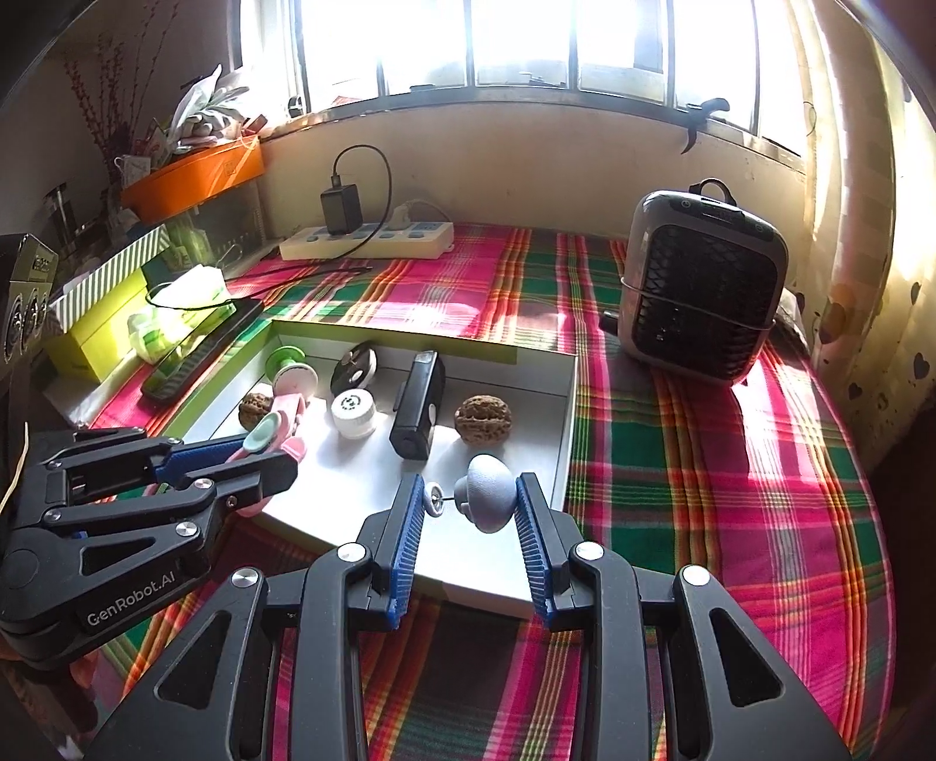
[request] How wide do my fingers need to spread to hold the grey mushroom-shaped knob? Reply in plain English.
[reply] A gripper closing on the grey mushroom-shaped knob needs an opening of about 2.0 centimeters.
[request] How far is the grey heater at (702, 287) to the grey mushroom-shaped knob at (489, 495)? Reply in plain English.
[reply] A straight line from the grey heater to the grey mushroom-shaped knob would be 19.4 centimeters long.
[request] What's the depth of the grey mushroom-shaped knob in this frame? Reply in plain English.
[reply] The estimated depth of the grey mushroom-shaped knob from the camera is 10.4 centimeters.
